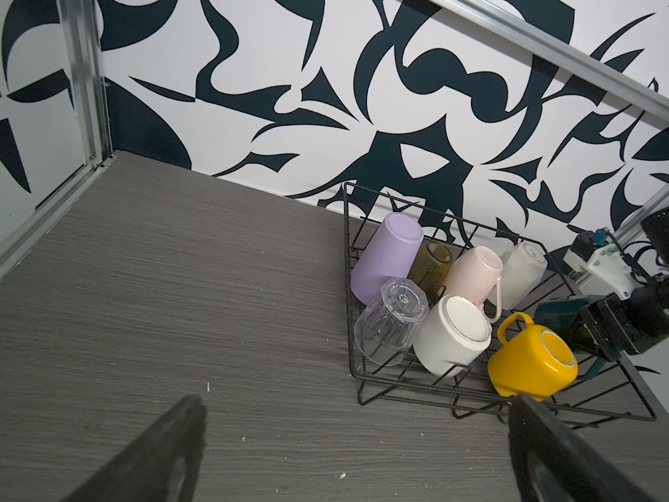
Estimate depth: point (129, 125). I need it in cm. Point (129, 125) has a depth from the camera of 59.4 centimeters.
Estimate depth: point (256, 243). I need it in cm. Point (256, 243) has a depth from the camera of 54.9 centimeters.
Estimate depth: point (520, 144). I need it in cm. Point (520, 144) has a depth from the camera of 63.2 centimeters.
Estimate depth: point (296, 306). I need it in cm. Point (296, 306) has a depth from the camera of 48.9 centimeters.
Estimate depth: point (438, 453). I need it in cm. Point (438, 453) has a depth from the camera of 40.9 centimeters.
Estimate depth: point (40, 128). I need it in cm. Point (40, 128) has a depth from the camera of 48.0 centimeters.
